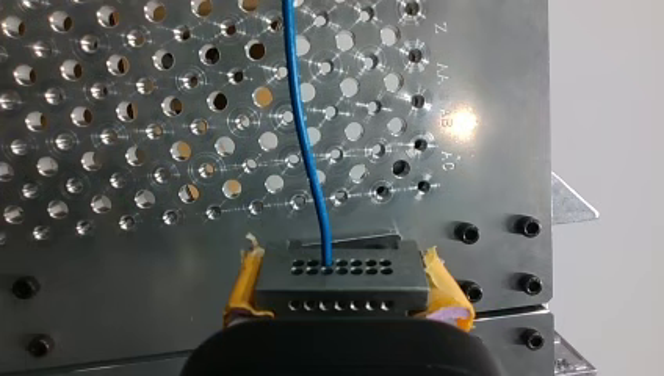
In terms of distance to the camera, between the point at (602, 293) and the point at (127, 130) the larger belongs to the point at (602, 293).
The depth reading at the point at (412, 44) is 0.212 metres.
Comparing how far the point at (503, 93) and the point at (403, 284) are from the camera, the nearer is the point at (403, 284).
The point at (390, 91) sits 0.215 metres from the camera.
